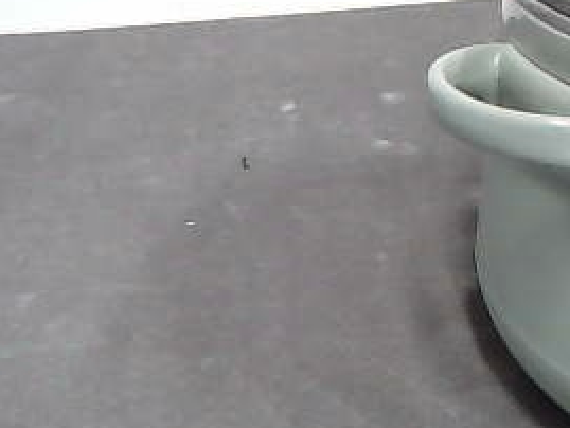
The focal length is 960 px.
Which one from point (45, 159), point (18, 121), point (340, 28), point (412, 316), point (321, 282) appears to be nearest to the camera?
point (412, 316)

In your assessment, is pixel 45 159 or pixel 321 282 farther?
pixel 45 159

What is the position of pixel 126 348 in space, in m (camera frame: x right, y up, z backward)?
(-0.061, -0.052, -0.368)

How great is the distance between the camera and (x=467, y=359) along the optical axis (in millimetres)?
345

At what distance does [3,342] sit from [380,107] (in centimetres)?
28.4

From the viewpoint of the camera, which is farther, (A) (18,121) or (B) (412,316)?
(A) (18,121)

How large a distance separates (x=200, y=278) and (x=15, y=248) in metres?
0.095

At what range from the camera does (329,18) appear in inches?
29.39

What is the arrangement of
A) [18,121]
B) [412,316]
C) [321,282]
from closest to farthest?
[412,316]
[321,282]
[18,121]

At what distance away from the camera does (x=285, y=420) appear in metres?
0.322

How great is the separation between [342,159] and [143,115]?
0.145m

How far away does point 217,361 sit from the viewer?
356 millimetres

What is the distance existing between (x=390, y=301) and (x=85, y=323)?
0.403 ft

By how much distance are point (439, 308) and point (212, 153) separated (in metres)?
0.199

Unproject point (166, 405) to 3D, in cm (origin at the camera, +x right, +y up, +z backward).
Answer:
(-4.2, -6.7, -33.4)

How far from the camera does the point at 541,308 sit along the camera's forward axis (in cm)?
28.9

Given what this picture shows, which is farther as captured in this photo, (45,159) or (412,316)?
(45,159)

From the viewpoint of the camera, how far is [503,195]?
1.002 ft

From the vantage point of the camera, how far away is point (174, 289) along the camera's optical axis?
0.405 meters

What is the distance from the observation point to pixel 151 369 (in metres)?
0.355

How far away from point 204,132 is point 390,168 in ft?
0.396

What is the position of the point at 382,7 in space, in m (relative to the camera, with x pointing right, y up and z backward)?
(0.077, 0.161, -0.774)

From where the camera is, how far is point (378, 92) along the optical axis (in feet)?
1.971
